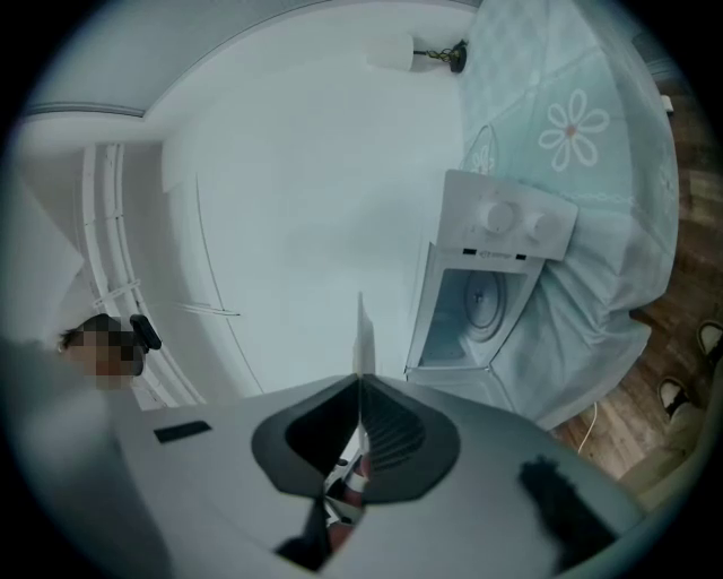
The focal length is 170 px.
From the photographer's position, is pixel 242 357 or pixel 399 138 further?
pixel 242 357

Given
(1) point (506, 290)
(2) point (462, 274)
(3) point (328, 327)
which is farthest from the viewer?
(3) point (328, 327)

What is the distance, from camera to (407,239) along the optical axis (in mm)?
714

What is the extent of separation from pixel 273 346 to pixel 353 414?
1.163 metres

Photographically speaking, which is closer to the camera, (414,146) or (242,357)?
(414,146)

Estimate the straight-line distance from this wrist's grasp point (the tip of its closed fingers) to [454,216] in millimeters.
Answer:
197

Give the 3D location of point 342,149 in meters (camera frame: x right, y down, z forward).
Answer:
(-0.081, -0.577, 0.587)

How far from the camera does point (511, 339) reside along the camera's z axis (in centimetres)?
32.0

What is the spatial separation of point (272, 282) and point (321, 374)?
71.0cm

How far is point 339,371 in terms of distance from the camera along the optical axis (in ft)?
3.480

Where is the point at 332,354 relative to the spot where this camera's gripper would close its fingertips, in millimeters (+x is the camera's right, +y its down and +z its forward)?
(-177, 346, 897)

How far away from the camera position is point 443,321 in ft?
1.808

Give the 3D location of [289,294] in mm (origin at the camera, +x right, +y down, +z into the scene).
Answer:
(-390, 27, 873)

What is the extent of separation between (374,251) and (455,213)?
1.901 ft

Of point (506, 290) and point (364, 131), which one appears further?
point (364, 131)

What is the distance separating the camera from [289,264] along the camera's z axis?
80.8 cm

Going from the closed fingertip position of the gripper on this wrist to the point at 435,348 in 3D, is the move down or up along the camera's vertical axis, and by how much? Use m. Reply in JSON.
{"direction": "down", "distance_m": 0.117}

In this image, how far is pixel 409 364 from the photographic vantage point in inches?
15.61

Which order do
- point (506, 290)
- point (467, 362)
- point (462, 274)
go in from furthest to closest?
1. point (462, 274)
2. point (467, 362)
3. point (506, 290)

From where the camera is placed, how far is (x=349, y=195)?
2.183 ft

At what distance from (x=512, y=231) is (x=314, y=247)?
28.90 inches

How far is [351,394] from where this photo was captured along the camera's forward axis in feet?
0.309

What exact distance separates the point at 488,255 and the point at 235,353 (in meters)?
1.665

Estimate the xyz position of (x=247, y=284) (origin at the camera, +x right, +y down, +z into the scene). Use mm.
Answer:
(-662, -30, 879)

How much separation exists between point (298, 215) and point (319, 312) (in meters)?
0.498

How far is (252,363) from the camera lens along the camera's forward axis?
1.185 meters

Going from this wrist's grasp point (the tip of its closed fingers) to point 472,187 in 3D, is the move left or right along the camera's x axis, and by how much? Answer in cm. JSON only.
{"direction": "right", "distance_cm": 13.2}
